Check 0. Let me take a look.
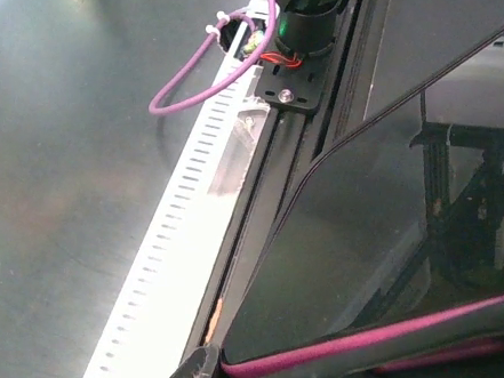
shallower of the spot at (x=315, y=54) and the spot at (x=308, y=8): the spot at (x=308, y=8)
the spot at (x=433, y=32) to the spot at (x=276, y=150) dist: 26.3 cm
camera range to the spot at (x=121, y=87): 51.1 cm
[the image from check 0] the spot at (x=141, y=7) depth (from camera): 57.9 cm
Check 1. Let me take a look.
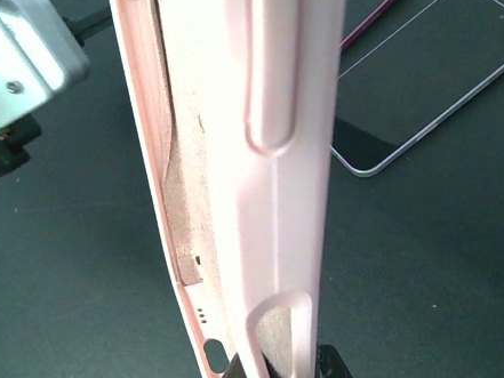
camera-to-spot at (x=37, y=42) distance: 19.4 cm
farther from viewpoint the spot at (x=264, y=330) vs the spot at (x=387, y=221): the spot at (x=387, y=221)
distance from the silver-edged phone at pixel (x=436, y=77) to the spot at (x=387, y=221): 10.0 cm
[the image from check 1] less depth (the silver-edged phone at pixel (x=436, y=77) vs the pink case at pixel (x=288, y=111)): the pink case
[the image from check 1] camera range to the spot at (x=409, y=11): 31.9 cm
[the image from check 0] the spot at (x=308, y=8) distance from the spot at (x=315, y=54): 7.3 cm
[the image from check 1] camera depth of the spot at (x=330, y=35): 5.3 cm
